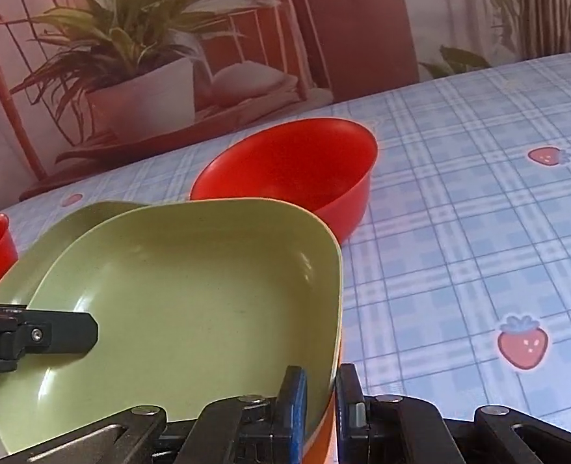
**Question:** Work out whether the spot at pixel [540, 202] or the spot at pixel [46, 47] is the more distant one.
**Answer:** the spot at pixel [46, 47]

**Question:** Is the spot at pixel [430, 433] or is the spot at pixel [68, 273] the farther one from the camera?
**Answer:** the spot at pixel [68, 273]

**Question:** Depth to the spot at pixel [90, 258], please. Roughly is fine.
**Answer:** 8 inches

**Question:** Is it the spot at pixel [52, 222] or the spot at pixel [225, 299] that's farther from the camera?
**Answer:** the spot at pixel [52, 222]

